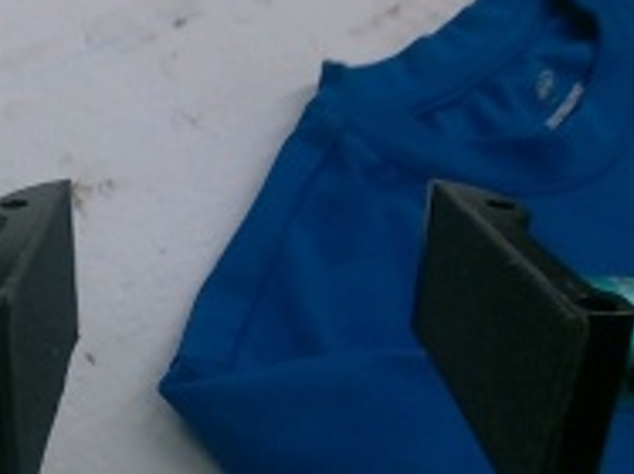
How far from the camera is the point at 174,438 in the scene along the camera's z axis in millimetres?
143

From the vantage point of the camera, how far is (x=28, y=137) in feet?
0.580

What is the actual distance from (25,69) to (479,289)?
146 mm

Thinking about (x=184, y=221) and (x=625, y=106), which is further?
(x=625, y=106)

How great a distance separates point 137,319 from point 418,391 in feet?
0.200

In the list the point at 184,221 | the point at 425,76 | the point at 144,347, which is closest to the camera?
the point at 144,347

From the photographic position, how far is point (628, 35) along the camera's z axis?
0.273 metres

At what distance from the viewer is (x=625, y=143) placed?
0.240m

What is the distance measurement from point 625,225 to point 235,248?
112 mm

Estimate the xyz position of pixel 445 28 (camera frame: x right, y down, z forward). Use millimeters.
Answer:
(40, -68, 250)

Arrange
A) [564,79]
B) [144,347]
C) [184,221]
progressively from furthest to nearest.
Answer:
[564,79] → [184,221] → [144,347]

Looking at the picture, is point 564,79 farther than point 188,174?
Yes

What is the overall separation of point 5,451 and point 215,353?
78mm

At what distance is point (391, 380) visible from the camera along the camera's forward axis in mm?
158

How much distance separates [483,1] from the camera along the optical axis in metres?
0.266

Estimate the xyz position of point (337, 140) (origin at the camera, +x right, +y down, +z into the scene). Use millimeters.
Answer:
(4, -25, 193)

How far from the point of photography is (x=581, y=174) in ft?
0.735

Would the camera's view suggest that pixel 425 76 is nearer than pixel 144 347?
No

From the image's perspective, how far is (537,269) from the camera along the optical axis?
0.086 metres

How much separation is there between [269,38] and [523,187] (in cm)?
8.6

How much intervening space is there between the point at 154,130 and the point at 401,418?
95 mm

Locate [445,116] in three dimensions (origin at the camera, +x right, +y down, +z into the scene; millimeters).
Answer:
(36, -35, 225)

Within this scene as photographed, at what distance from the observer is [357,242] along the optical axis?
18.5 centimetres
